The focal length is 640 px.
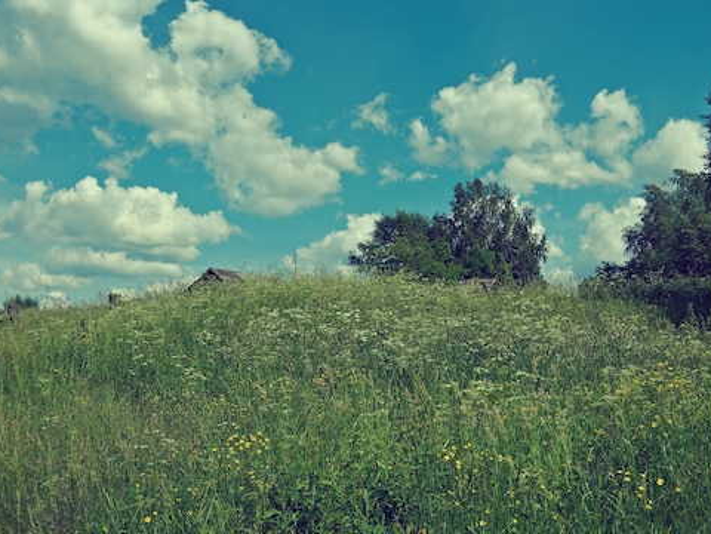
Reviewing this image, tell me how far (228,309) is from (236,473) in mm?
9714

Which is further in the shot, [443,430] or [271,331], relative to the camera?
[271,331]

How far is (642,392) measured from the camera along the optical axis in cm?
721

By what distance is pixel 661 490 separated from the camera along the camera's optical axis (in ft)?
17.2

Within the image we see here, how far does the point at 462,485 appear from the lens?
5304 millimetres

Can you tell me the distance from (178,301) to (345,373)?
29.1ft

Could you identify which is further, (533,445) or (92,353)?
(92,353)

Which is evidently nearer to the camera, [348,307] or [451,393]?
[451,393]

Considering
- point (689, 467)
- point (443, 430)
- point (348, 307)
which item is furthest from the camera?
point (348, 307)

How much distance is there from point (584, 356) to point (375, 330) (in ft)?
11.9

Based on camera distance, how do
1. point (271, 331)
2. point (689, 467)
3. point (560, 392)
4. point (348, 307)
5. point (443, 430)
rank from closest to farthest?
point (689, 467), point (443, 430), point (560, 392), point (271, 331), point (348, 307)

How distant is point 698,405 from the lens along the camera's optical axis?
6.41 metres

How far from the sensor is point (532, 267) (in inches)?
2558

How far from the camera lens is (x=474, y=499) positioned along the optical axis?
17.3 ft

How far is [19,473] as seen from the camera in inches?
268

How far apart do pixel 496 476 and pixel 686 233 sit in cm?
3469

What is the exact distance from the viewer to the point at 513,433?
6331 millimetres

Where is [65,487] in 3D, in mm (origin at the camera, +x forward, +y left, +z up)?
(5987, 2757, -2094)

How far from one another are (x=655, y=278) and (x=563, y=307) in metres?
7.58

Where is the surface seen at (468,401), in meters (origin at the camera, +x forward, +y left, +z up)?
(7.19, -1.27, -1.51)

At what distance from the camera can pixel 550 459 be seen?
5.73 m

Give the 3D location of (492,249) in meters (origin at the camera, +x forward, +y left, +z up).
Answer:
(66.36, -14.17, 1.76)

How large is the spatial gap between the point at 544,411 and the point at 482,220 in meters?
62.0
